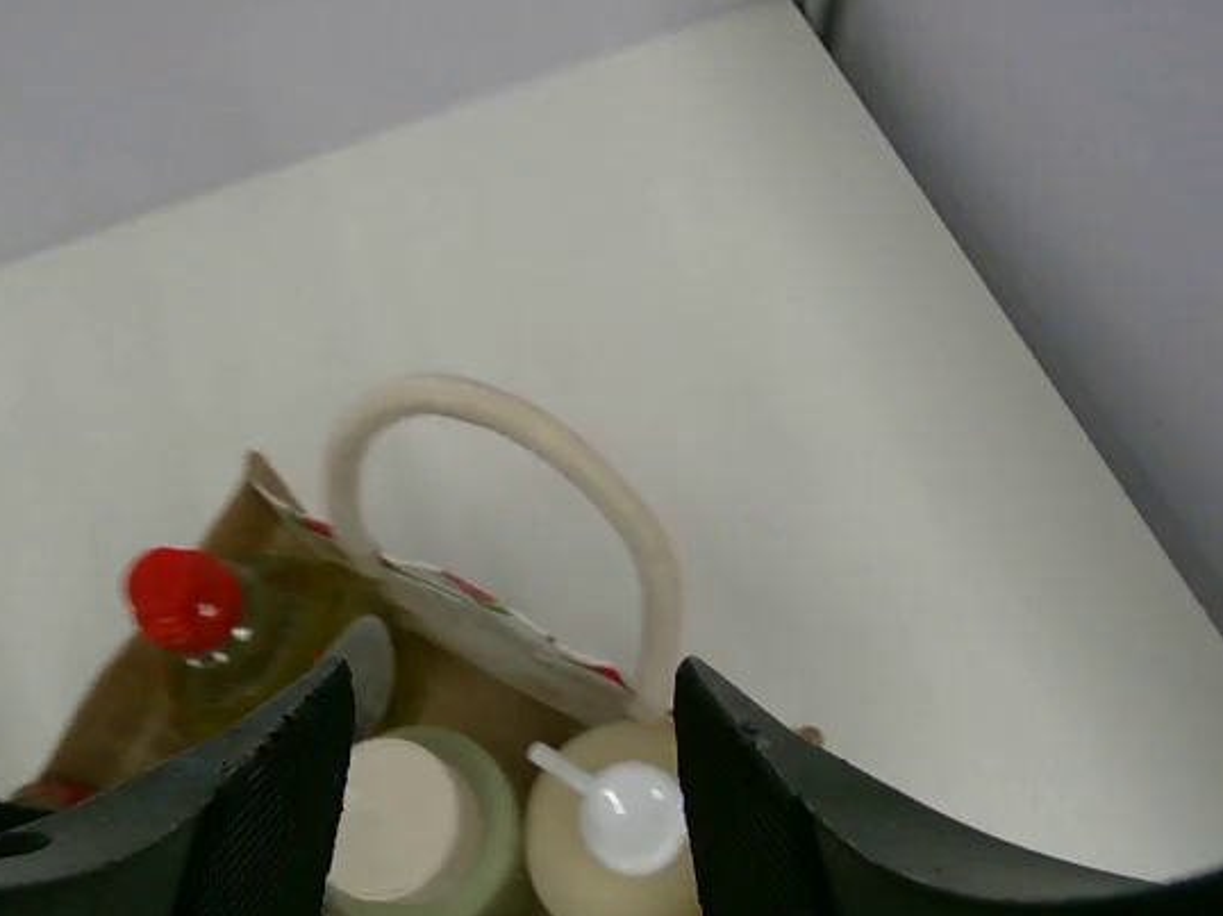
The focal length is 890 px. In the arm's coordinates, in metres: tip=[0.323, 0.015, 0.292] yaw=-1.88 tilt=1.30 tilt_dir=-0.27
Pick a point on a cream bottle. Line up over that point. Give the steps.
Cream bottle: at (610, 864)
Going straight down, the gripper lands at: (570, 783)
Gap right in the picture ≈ 0.010 m
Gap up in the picture ≈ -0.022 m
Picture right, in the arm's axes = (cos(yaw), sin(yaw)) = (cos(-1.88), sin(-1.88)) = (-0.304, -0.953)
Picture up, in the arm's axes = (-sin(yaw), cos(yaw)) = (0.953, -0.304)
Move = gap right × picture right + gap up × picture up = 0.010 × (-0.304, -0.953) + (-0.022) × (0.953, -0.304) = (-0.024, -0.003) m
New position = tip + move = (0.323, 0.015) + (-0.024, -0.003) = (0.299, 0.012) m
Distance to move = √((-0.024)² + (-0.003)²) = 0.024 m
Lined up to begin with (within 0.02 m)? 0.024 ≥ 0.02, so no
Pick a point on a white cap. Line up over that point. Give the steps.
White cap: at (408, 837)
Going straight down, the gripper lands at: (570, 783)
Gap right in the picture ≈ -0.049 m
Gap up in the picture ≈ -0.013 m
Picture right, in the arm's axes = (cos(yaw), sin(yaw)) = (cos(-1.88), sin(-1.88)) = (-0.304, -0.953)
Picture up, in the arm's axes = (-sin(yaw), cos(yaw)) = (0.953, -0.304)
Move = gap right × picture right + gap up × picture up = -0.049 × (-0.304, -0.953) + (-0.013) × (0.953, -0.304) = (0.003, 0.051) m
New position = tip + move = (0.323, 0.015) + (0.003, 0.051) = (0.326, 0.066) m
Distance to move = √(0.003² + 0.051²) = 0.051 m
Lined up to begin with (within 0.02 m)? 0.051 ≥ 0.02, so no
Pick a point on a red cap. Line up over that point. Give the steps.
Red cap: at (185, 596)
Going straight down, the gripper lands at: (570, 783)
Gap right in the picture ≈ -0.103 m
Gap up in the picture ≈ 0.046 m
Picture right, in the arm's axes = (cos(yaw), sin(yaw)) = (cos(-1.88), sin(-1.88)) = (-0.304, -0.953)
Picture up, in the arm's axes = (-sin(yaw), cos(yaw)) = (0.953, -0.304)
Move = gap right × picture right + gap up × picture up = -0.103 × (-0.304, -0.953) + 0.046 × (0.953, -0.304) = (0.075, 0.084) m
New position = tip + move = (0.323, 0.015) + (0.075, 0.084) = (0.398, 0.099) m
Distance to move = √(0.075² + 0.084²) = 0.113 m
Lined up to begin with (within 0.02 m)? 0.113 ≥ 0.02, so no
